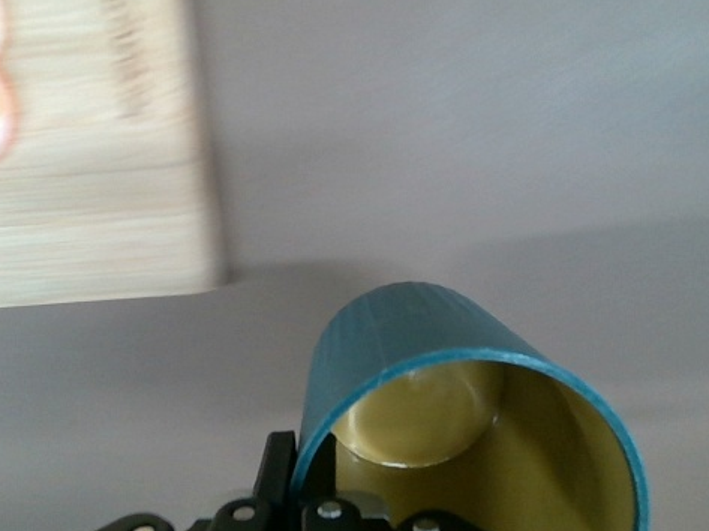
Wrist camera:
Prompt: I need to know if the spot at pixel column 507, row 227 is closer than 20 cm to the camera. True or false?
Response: False.

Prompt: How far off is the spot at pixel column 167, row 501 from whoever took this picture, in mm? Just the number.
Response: 320

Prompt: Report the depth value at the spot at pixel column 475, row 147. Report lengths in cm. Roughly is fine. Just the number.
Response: 28

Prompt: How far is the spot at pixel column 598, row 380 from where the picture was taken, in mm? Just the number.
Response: 302

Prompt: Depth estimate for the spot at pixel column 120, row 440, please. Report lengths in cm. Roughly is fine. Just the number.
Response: 31

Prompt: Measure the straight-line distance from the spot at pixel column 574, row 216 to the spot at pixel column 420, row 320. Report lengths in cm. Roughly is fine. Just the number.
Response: 15

